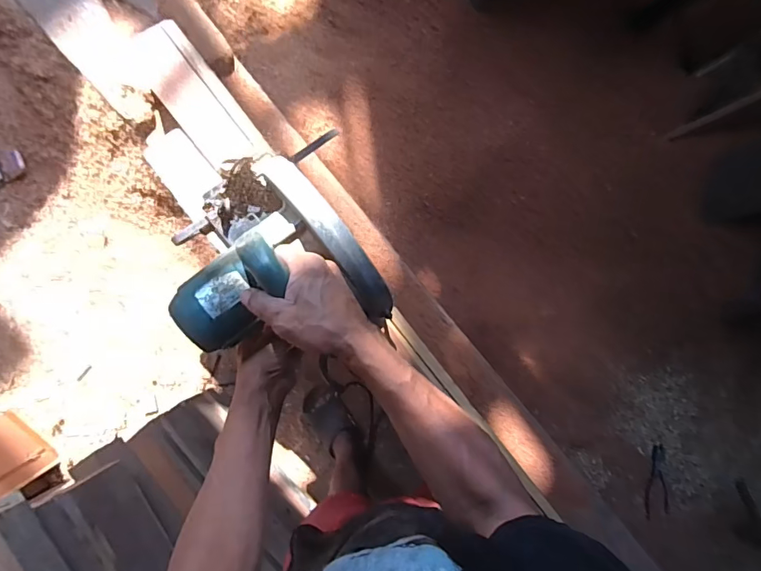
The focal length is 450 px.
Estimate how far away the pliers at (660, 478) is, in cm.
112.4
